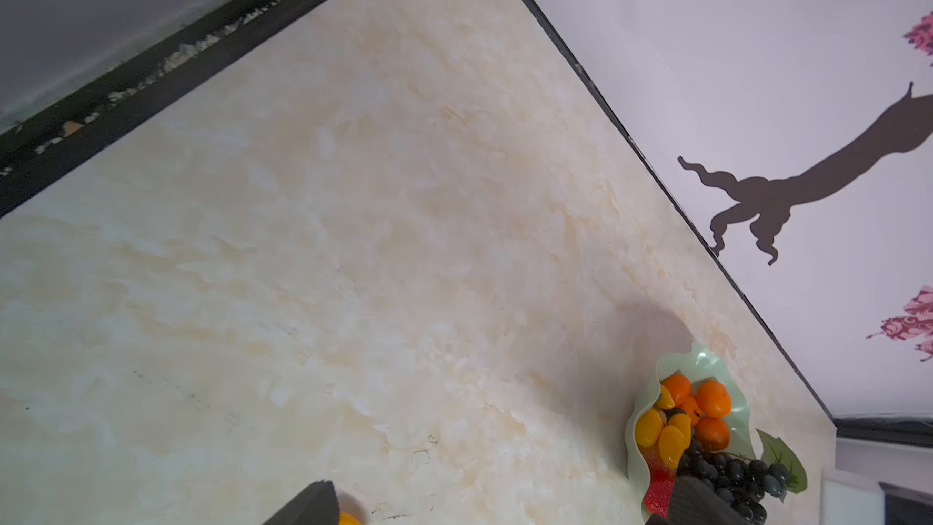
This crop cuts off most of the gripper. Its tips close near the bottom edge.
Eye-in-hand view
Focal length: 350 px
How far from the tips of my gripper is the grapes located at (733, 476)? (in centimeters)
44.1 centimeters
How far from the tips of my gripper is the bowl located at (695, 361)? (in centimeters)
42.2 centimeters
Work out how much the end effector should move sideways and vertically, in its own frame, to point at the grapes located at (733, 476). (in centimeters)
right 27.4 centimeters, down 26.9 centimeters
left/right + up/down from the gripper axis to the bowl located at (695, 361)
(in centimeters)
right 24.6 centimeters, down 17.2 centimeters
